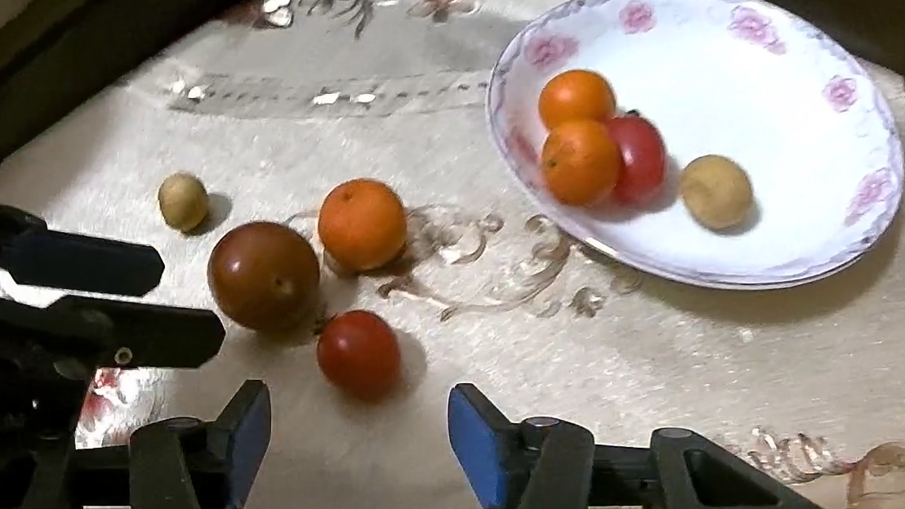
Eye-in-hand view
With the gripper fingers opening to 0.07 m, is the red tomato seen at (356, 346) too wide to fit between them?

no

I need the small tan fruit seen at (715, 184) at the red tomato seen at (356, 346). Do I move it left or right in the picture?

left

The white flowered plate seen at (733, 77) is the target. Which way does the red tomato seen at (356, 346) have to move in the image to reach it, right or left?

right

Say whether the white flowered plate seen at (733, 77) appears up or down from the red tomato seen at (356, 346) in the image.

up

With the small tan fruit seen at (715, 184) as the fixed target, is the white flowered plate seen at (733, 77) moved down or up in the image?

down

